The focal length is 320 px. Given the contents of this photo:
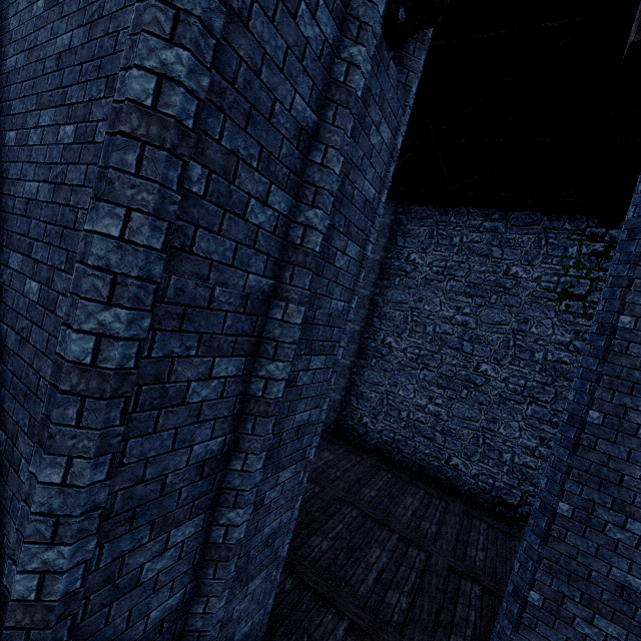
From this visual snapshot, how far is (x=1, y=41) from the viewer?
4.24 m

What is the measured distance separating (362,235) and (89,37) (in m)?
3.28

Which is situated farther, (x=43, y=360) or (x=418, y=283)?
(x=418, y=283)

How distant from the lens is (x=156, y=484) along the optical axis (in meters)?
2.41

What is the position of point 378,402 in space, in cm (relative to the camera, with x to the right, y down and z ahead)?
(231, 328, 1287)

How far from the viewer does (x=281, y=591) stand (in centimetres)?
567

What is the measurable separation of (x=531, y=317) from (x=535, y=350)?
41.5 inches

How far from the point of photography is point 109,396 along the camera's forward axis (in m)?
1.93

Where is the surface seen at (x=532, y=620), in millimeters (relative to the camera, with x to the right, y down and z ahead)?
(3315, 4694, 5016)

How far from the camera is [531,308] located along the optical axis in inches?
417

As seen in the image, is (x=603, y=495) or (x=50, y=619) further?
(x=603, y=495)

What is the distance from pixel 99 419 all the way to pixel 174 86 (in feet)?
6.48

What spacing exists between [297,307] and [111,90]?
92.8 inches

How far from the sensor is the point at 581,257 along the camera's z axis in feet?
33.0

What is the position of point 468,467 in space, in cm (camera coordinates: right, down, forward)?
(511, 508, 1109)

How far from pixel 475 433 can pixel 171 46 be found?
12.4 meters

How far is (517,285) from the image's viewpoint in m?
10.8

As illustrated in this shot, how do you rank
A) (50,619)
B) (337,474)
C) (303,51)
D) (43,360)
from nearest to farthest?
(50,619), (303,51), (43,360), (337,474)

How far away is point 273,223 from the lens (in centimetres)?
275

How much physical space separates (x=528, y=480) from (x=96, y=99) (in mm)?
13340

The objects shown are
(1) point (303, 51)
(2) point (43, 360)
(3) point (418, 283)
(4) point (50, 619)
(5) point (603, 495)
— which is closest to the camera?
(4) point (50, 619)

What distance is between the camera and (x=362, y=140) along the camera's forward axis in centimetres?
359

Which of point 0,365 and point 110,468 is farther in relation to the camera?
point 0,365
